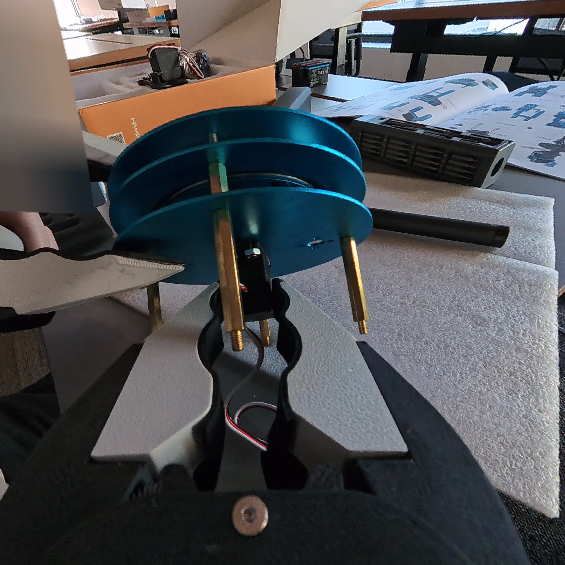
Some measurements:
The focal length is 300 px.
How far does the black servo block at pixel 255,292 lie from the point of view of this shot? Report lengths in cm. Digits only. Answer: 12.9
How far does the open manual at pixel 532,116 lie from the point of view of this shot? Report lengths in cm. Digits only. Answer: 44.5
How far does the open orange box at pixel 188,101 lie from the point of view of this shot? Report lengths in cm. Digits only. Answer: 40.6
How far does the black rod at pixel 437,229 lie from the point of view of this shot? Report lengths in cm. Digits only. Answer: 25.9
How far does the black bit case at pixel 429,154 lie from the point of view of this shot? Report lengths in cm. Digits only. Answer: 34.8
